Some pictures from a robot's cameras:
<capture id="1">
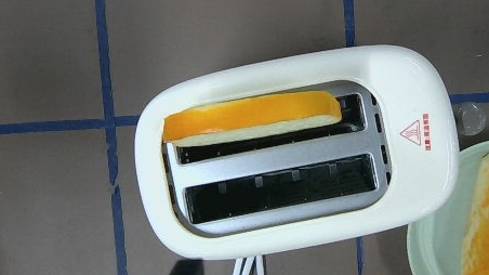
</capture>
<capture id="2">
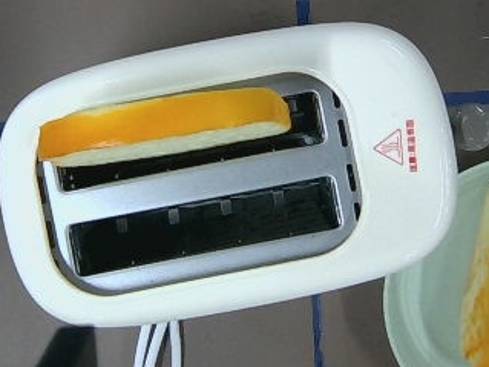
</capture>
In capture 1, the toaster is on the right.
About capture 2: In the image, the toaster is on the right.
